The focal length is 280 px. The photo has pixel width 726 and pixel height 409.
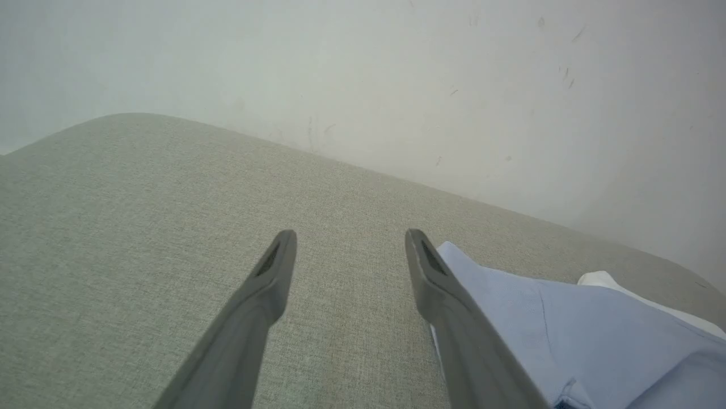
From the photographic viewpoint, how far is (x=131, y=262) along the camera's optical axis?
0.648ft

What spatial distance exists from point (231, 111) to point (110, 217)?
0.385m

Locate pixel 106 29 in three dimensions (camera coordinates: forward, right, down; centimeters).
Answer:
(48.5, -46.4, -30.9)

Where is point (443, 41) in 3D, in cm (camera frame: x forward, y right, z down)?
(45.0, 13.5, -25.5)

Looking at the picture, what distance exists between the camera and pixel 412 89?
1.635 feet

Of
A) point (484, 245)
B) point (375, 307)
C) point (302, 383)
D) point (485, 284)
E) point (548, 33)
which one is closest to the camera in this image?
point (302, 383)

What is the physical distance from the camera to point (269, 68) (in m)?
0.503

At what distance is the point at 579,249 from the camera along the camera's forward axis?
394 millimetres

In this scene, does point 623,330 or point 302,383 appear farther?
point 623,330

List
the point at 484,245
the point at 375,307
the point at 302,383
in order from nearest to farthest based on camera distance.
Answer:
the point at 302,383, the point at 375,307, the point at 484,245

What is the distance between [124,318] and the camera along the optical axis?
16.8cm

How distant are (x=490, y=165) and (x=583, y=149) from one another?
0.172m

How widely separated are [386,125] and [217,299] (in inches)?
17.11

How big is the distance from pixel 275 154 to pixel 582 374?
15.83 inches

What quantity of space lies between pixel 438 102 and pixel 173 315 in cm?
48.9

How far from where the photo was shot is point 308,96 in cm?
52.6

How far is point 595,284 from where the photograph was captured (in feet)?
0.911

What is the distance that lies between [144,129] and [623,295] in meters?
0.582

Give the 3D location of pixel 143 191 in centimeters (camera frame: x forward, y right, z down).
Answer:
(26.1, -20.6, -0.7)

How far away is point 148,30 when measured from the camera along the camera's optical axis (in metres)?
0.482

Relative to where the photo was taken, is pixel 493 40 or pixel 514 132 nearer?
pixel 493 40

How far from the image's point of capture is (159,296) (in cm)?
18.3

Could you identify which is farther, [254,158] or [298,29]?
[298,29]
